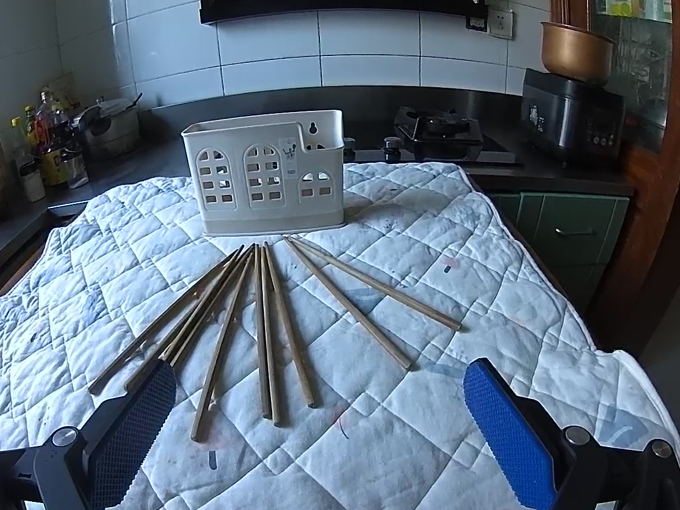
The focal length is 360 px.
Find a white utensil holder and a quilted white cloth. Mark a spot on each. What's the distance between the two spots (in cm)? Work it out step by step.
White utensil holder: pixel (264, 172), depth ≈ 41.1 cm
Quilted white cloth: pixel (374, 506), depth ≈ 17.6 cm
Offset in the image plane ≈ 27.1 cm
Depth offset = 41.1 - 17.6 = 23.5 cm
Total distance = sqrt(offset in the image plane^2 + depth offset^2) = sqrt(27.1^2 + 23.5^2) = 35.9 cm
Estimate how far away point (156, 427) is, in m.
0.09
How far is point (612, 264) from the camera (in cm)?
78.4
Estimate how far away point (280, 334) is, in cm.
30.6
